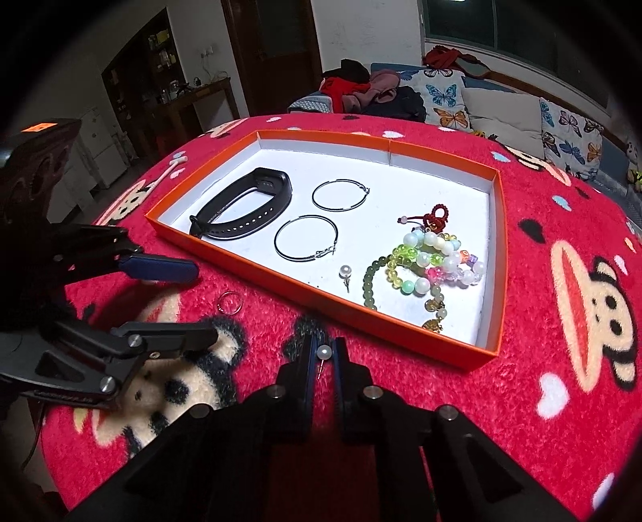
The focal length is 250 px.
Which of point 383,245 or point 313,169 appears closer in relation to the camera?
point 383,245

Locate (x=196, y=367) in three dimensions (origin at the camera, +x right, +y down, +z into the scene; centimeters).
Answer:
(-7.8, 5.6, 13.2)

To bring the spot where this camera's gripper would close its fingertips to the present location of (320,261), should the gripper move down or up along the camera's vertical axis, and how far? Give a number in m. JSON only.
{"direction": "up", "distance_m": 0.048}

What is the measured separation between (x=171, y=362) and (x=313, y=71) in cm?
228.4

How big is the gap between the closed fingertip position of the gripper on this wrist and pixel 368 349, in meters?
0.03

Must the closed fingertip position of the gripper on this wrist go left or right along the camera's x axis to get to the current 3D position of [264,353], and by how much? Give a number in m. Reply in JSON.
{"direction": "left", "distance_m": 0.034}

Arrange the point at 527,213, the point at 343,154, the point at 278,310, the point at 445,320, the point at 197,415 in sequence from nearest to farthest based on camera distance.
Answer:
the point at 197,415
the point at 445,320
the point at 278,310
the point at 527,213
the point at 343,154

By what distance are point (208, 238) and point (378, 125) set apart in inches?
12.22

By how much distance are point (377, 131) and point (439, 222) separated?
23.1 centimetres

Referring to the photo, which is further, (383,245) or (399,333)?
(383,245)

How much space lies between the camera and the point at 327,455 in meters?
0.10

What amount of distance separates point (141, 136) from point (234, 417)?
3.06 m

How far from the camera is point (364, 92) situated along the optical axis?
1110 millimetres

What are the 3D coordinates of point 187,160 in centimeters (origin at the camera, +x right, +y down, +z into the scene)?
(-24.7, -21.7, 36.9)

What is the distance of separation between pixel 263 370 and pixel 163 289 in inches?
4.60

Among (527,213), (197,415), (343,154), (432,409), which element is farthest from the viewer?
(343,154)

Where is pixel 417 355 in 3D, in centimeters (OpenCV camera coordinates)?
(5.3, 4.3, 12.6)

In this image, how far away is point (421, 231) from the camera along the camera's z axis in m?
0.16

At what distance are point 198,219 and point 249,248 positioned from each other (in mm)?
62

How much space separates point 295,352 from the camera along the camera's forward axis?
13.4cm

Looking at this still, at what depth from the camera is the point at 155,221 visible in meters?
0.19

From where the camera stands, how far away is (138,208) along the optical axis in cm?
29.0

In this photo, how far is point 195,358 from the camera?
0.14 metres

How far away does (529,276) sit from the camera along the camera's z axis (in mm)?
143

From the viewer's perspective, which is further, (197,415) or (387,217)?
(387,217)

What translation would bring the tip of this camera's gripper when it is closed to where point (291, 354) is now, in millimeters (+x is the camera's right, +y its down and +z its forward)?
(-18, 7, 4)

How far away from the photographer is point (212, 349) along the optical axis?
139 millimetres
